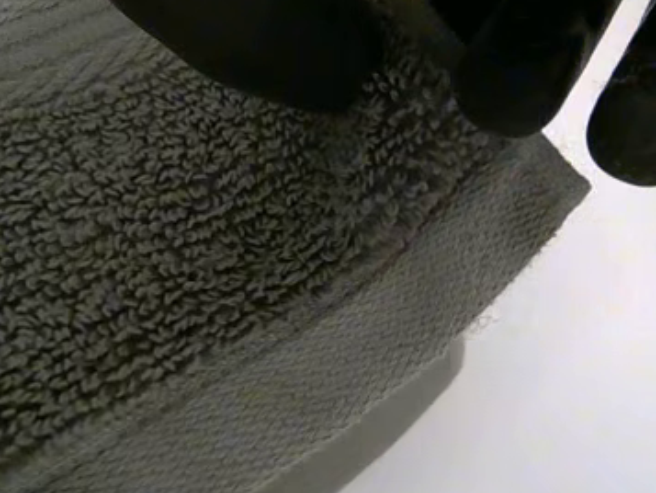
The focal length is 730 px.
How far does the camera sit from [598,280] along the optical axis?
26.8 centimetres

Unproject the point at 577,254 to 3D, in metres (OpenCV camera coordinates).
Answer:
(0.095, 0.003, 0.267)

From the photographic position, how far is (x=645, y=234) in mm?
305

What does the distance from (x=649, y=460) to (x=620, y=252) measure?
0.08m

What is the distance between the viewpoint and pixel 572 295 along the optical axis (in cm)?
25.5

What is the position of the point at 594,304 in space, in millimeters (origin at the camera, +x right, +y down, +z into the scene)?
(99, 22, 262)

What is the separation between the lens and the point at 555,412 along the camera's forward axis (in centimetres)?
22.8

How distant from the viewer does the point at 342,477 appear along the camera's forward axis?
177mm

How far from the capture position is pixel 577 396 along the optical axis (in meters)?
0.24

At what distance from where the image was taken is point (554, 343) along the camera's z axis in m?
0.24

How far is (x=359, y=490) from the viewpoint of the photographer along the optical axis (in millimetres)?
178

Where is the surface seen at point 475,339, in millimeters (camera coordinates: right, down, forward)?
(45, 28, 219)

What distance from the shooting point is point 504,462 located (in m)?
0.21
